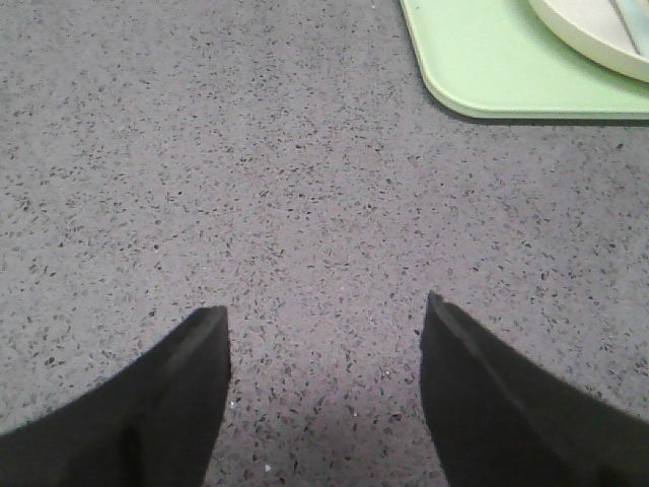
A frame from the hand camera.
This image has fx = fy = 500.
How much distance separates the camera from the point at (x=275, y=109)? About 28.9 centimeters
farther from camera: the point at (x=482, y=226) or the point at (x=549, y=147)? The point at (x=549, y=147)
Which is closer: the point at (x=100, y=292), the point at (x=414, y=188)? The point at (x=100, y=292)
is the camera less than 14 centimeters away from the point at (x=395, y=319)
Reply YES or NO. NO
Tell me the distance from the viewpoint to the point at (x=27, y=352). About 19.7 centimeters
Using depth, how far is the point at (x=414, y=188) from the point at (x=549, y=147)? About 9.3 centimeters
